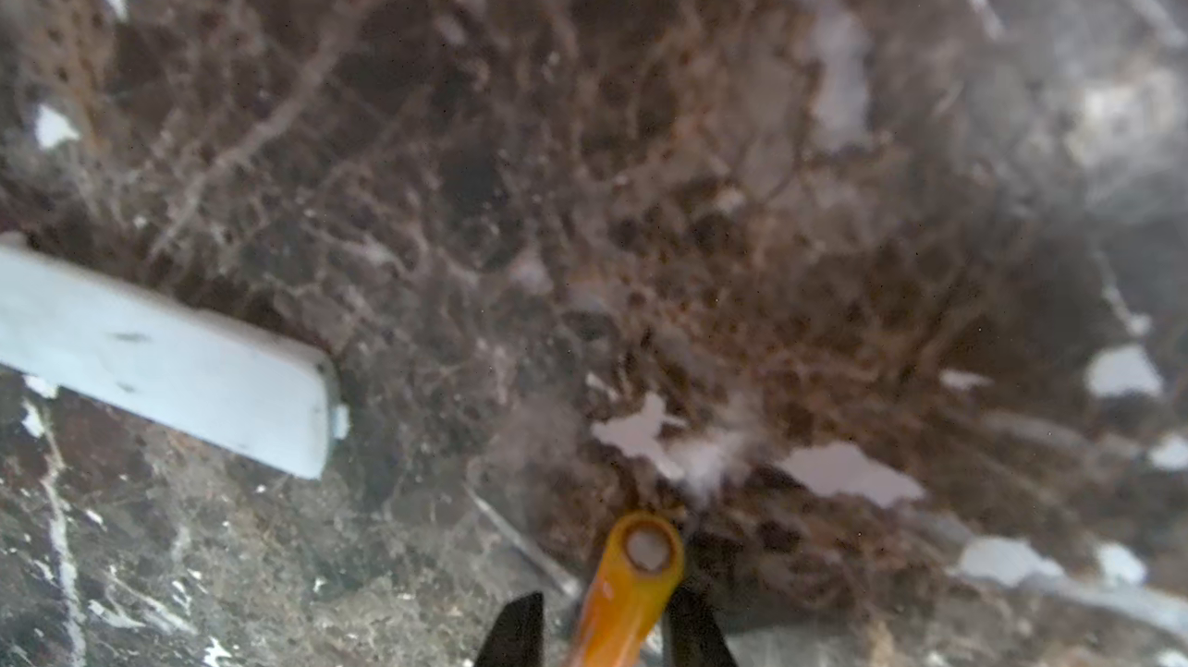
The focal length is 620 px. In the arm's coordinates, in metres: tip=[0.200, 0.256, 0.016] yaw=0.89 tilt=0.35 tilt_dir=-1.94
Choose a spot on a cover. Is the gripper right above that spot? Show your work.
Cover: pixel (136, 351)
Where the gripper would land: (595, 618)
Gap right in the image ≈ -0.070 m
Gap up in the image ≈ 0.034 m
Image right, in the arm's axes = (cos(yaw), sin(yaw)) = (cos(0.89), sin(0.89)) = (0.629, 0.777)
Image up, in the arm's axes = (-sin(yaw), cos(yaw)) = (-0.777, 0.629)
Move = gap right · image right + gap up · image up = -0.070 · (0.629, 0.777) + 0.034 · (-0.777, 0.629) = (-0.070, -0.033) m
New position = tip + move = (0.200, 0.256) + (-0.070, -0.033) = (0.130, 0.223) m
Distance to move = √((-0.070)² + (-0.033)²) = 0.077 m
Lined up (within 0.02 m)? 0.077 ≥ 0.02, so no
